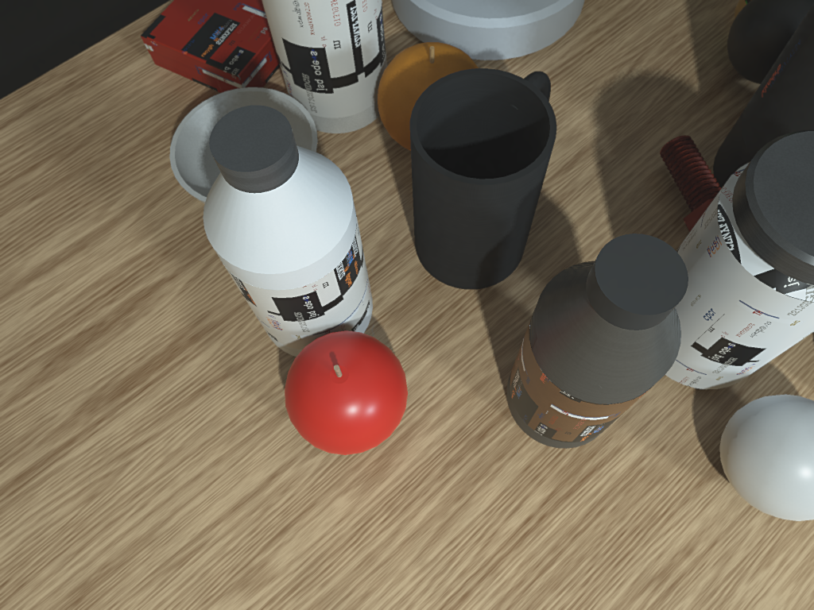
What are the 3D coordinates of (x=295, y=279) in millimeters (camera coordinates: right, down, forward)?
(-46, -10, 265)

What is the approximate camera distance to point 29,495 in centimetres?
32.7

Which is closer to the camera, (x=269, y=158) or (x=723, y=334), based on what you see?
(x=269, y=158)

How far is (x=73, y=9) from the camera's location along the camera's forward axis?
4.729 feet

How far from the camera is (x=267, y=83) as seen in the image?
43.6 centimetres

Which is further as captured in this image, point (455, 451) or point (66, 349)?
point (66, 349)

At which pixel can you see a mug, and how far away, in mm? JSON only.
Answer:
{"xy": [478, 144], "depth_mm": 345}

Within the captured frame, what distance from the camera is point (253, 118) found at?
0.233 metres

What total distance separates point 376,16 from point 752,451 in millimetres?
292

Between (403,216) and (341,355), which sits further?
(403,216)

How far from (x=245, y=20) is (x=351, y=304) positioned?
0.761ft

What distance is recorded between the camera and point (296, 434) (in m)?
0.336

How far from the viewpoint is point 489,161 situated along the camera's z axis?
0.356 meters

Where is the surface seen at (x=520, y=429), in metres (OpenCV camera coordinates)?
(0.059, 0.065, 0.333)

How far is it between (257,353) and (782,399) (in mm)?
263

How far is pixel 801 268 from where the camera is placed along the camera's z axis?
8.79 inches

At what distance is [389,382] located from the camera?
0.297 metres

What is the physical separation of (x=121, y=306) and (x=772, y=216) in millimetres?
330
